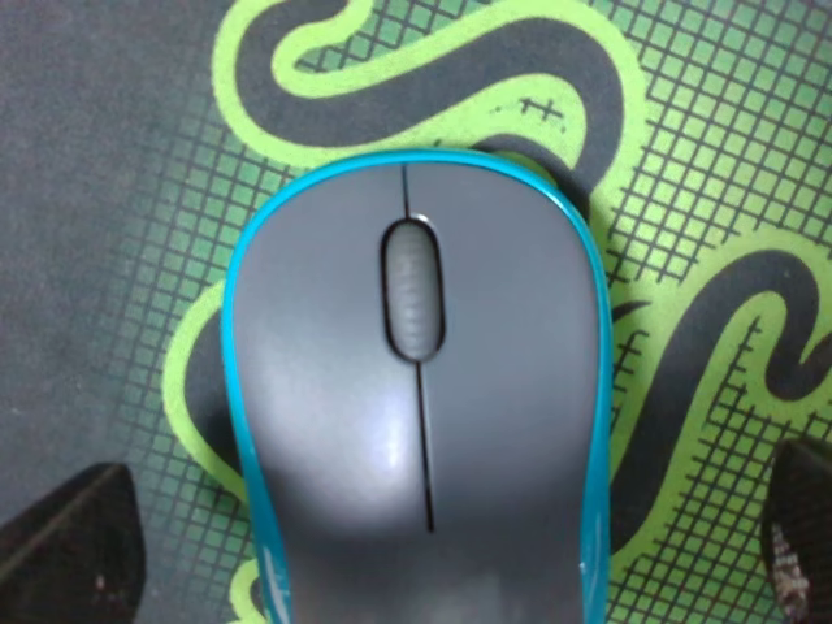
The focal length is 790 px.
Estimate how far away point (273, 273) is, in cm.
11.1
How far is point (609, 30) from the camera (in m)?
0.122
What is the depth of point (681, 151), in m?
0.127
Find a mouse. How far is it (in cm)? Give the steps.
Pixel: (417, 325)
Endpoints: (226, 386), (610, 386)
Size in the image = 610 - 226 = 384 px
Physical size ≈ 5.5 cm
Depth = focal length * physical size / size in the image = 790 * 5.5 / 384 = 11.3 cm
